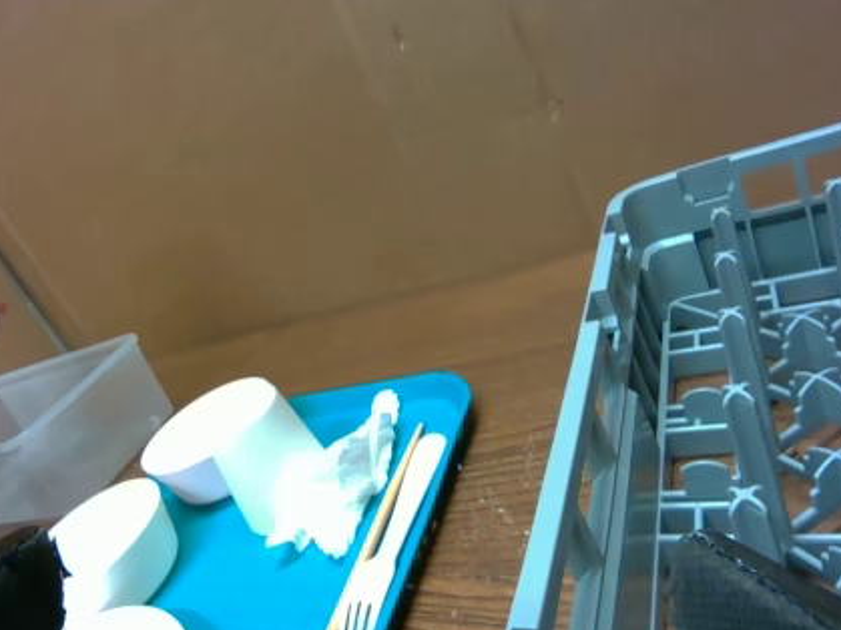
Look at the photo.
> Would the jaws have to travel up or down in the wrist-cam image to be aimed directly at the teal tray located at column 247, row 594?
Down
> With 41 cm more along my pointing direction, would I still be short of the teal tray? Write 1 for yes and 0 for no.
0
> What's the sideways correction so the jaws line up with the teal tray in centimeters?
7.4 cm to the left
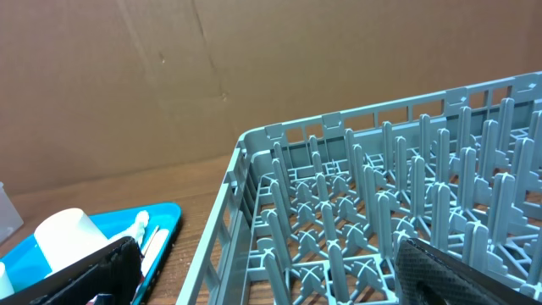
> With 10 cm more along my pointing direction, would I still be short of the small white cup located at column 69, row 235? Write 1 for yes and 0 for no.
1
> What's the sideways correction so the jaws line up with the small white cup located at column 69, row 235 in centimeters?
26.1 cm to the left
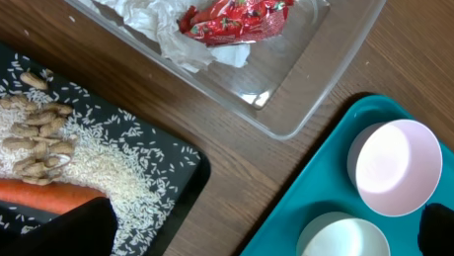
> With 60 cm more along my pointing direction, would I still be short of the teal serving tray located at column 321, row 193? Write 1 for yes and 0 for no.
0
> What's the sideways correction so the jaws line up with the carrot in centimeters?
21.6 cm to the left
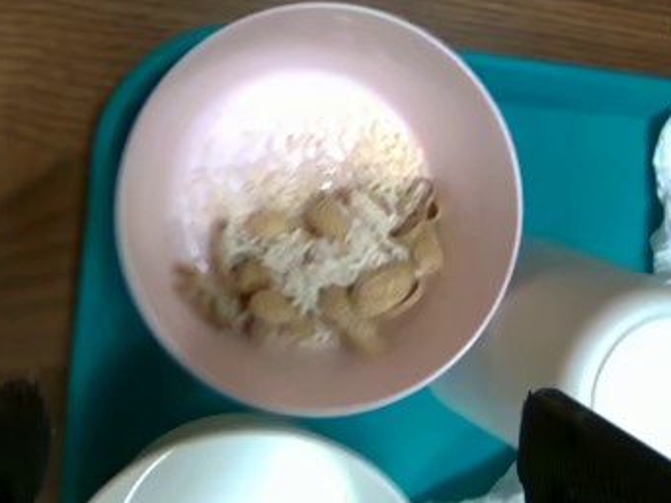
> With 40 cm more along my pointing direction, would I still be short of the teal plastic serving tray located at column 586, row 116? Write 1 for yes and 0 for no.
0
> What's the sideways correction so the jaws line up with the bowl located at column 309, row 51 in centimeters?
0.7 cm to the right
